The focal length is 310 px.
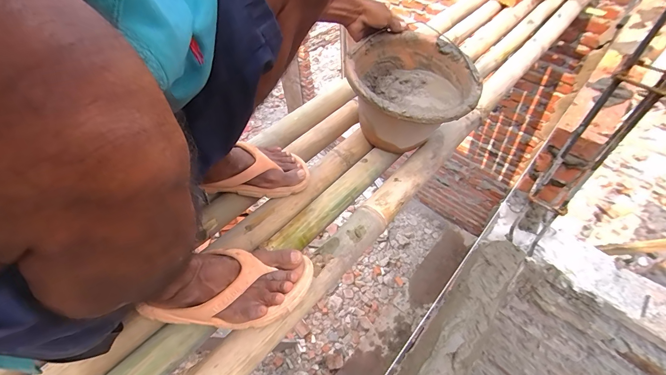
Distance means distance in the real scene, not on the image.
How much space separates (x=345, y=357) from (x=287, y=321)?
2.018 metres

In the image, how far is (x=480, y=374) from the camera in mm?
1074

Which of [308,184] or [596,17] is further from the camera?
[596,17]

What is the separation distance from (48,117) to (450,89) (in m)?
0.668

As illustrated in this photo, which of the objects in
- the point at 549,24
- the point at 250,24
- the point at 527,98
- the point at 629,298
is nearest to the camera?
the point at 250,24

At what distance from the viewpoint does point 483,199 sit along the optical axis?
2.373m

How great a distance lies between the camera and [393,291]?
8.046ft

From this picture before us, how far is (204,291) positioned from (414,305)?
2.219 metres

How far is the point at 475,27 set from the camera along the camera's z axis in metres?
1.120

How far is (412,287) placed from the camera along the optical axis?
2.441 meters

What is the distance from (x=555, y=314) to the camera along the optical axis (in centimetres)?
63.6

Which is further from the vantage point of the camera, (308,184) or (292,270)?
(308,184)

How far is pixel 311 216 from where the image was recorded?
22.71 inches

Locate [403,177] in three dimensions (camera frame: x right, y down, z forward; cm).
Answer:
(14.2, -2.0, 61.4)

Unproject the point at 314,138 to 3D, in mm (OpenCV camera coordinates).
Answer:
(-42, -111, 696)

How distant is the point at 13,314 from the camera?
143 millimetres

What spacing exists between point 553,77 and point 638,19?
37.30 inches

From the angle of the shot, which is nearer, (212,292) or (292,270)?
(212,292)

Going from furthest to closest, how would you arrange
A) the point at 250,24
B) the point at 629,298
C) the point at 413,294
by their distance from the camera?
1. the point at 413,294
2. the point at 629,298
3. the point at 250,24

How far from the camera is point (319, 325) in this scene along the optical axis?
7.762ft

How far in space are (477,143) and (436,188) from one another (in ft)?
2.121

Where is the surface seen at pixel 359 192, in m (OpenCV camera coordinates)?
(0.056, 0.010, 0.642)

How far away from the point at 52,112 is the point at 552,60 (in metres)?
2.042
